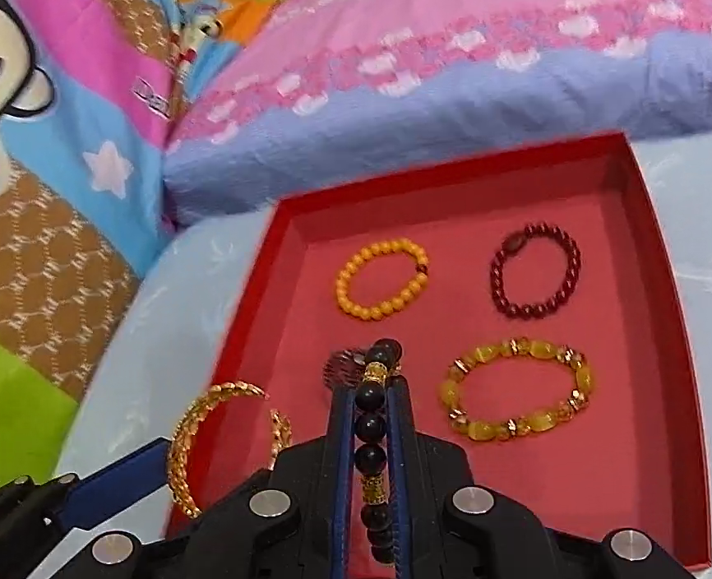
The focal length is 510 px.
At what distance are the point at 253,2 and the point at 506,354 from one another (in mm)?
740

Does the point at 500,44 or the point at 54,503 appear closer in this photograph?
the point at 54,503

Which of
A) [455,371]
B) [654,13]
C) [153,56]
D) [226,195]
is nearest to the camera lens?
[455,371]

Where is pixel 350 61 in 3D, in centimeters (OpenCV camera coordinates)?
(-0.7, -23.7, 49.3)

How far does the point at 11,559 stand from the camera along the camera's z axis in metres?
0.125

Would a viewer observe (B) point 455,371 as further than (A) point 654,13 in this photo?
No

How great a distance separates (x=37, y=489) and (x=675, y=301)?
27.0 cm

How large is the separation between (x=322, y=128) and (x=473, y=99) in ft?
0.450

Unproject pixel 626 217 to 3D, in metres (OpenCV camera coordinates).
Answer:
(0.167, -0.044, 0.281)

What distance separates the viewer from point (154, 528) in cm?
28.8

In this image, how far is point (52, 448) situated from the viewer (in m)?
0.376

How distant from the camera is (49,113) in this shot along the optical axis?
0.406 m

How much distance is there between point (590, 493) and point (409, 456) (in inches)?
6.13

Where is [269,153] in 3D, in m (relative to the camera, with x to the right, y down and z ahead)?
(-0.083, -0.128, 0.467)

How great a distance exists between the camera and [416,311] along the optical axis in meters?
0.310

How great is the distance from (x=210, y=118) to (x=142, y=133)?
0.268ft

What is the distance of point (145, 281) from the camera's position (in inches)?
18.90

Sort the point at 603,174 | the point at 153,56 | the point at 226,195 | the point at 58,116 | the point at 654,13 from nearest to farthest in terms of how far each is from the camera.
the point at 603,174, the point at 654,13, the point at 58,116, the point at 226,195, the point at 153,56

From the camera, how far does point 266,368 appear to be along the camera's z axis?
0.324 metres

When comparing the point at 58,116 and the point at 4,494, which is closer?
the point at 4,494

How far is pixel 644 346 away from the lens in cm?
23.0

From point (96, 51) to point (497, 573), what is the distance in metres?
0.609

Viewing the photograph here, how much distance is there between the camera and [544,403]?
9.38 inches
